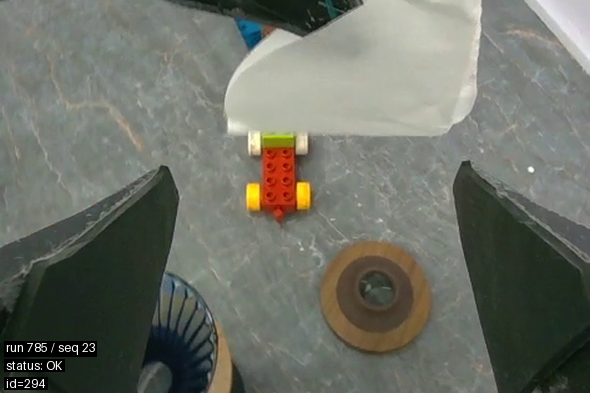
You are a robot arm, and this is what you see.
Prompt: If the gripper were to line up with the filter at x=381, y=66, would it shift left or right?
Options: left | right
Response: right

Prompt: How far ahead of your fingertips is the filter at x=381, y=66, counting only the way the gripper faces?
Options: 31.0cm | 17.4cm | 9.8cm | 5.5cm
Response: 5.5cm

